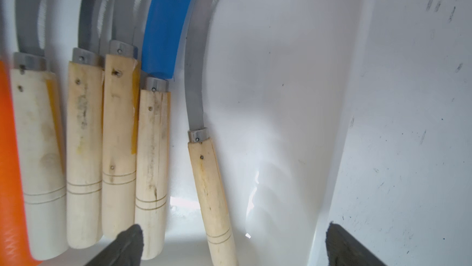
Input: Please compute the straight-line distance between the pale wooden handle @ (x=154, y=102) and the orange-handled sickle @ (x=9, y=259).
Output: 15.2 centimeters.
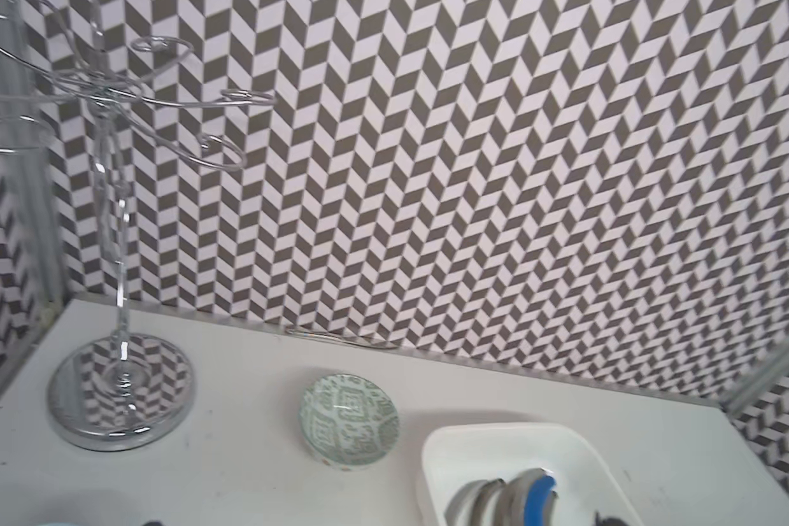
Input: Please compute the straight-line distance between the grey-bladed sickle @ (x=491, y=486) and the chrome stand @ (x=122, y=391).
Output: 45.9 centimeters.
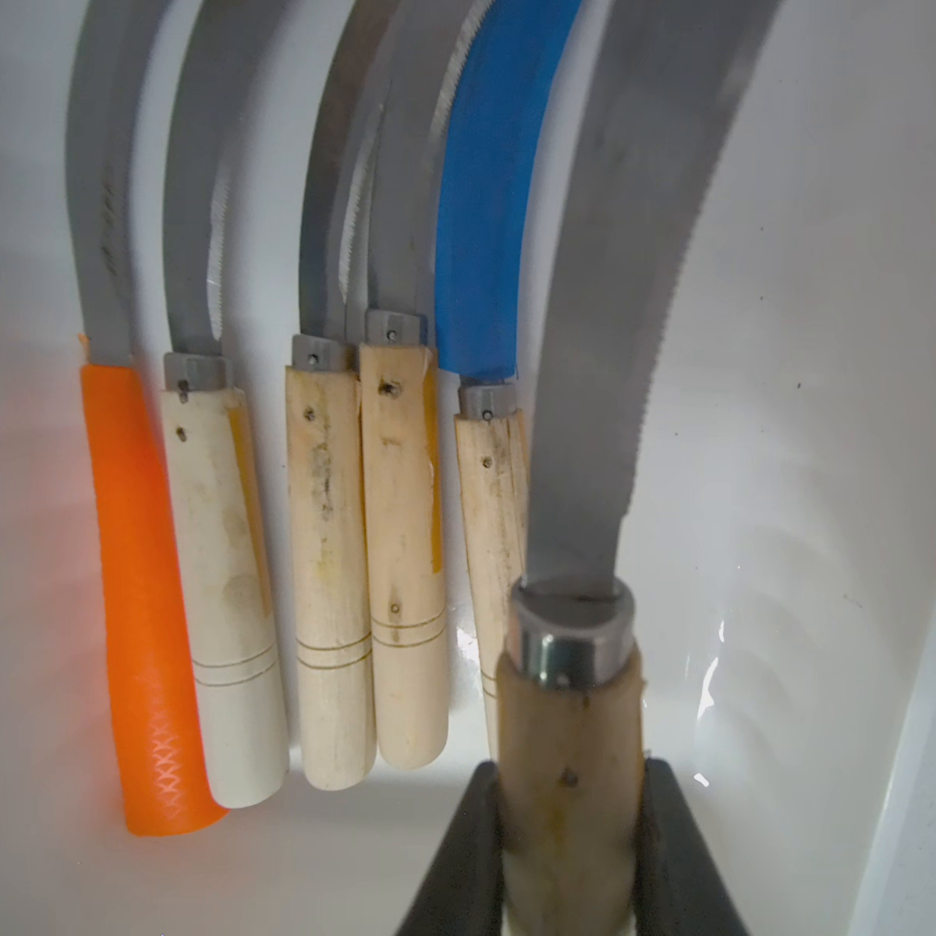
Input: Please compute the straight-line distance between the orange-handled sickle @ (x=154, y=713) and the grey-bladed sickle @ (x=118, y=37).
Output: 18.5 centimeters.
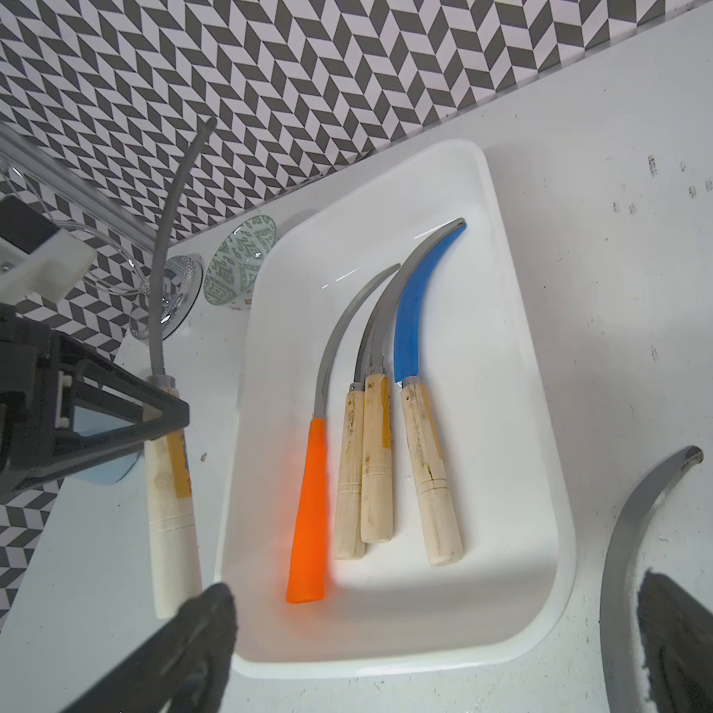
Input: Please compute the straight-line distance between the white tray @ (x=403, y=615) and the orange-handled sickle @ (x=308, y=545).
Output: 9.3 centimeters.
